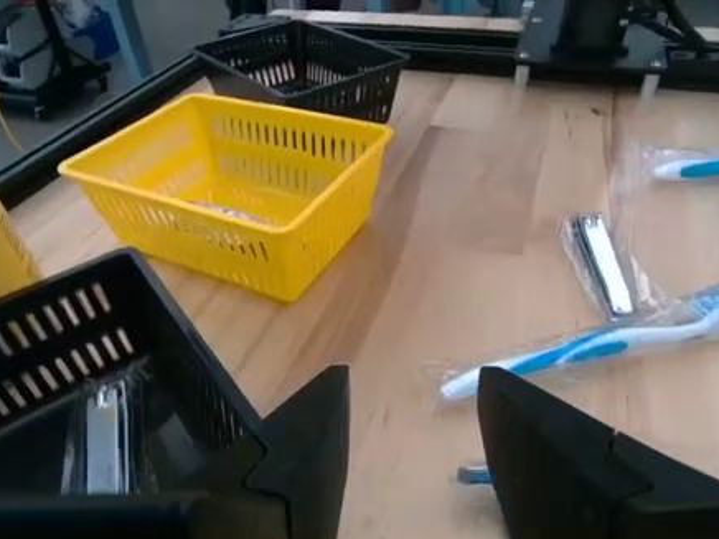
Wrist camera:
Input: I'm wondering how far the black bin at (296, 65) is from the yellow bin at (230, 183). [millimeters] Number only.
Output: 192
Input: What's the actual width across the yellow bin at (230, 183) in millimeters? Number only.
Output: 159
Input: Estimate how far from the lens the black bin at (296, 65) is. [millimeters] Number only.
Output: 497
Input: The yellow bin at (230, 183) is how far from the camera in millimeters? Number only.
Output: 367
